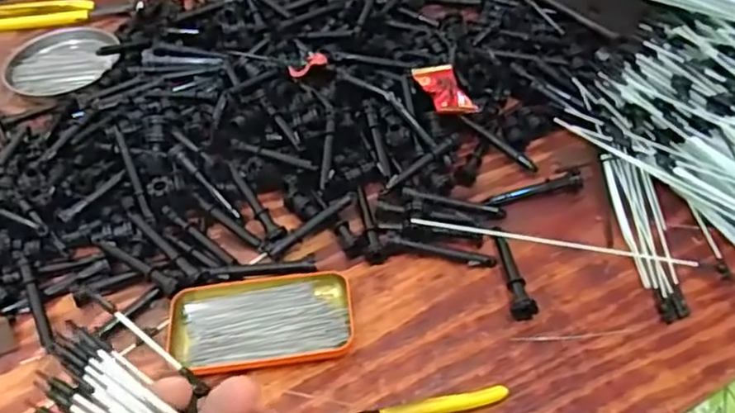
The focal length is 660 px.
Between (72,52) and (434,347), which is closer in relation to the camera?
(434,347)

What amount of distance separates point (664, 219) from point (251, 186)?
382mm

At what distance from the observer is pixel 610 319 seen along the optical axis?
531 mm

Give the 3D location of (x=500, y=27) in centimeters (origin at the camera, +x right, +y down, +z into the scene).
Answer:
(15.9, -21.5, 79.6)

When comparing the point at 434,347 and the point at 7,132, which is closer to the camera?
the point at 434,347

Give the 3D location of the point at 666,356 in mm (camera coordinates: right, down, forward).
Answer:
(231, 115, 511)

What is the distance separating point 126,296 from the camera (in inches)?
22.36

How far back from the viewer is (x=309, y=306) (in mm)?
547

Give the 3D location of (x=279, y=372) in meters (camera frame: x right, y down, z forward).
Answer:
(-0.068, 0.129, 0.512)

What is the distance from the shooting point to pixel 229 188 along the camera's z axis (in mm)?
635

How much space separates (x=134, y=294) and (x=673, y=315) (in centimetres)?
44.9

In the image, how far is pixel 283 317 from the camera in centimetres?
54.3

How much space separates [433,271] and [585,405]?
16.4 centimetres

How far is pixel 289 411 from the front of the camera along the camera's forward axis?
0.490 meters

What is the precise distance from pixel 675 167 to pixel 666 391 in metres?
0.223

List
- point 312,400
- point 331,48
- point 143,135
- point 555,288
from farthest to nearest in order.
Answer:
1. point 331,48
2. point 143,135
3. point 555,288
4. point 312,400

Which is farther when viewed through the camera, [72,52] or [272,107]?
[72,52]

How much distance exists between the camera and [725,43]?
2.134 feet

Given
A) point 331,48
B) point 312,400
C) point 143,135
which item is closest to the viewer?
point 312,400

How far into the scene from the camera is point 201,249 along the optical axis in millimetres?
590

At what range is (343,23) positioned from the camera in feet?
2.648

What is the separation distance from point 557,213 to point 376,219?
17.2cm

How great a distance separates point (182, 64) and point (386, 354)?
472mm
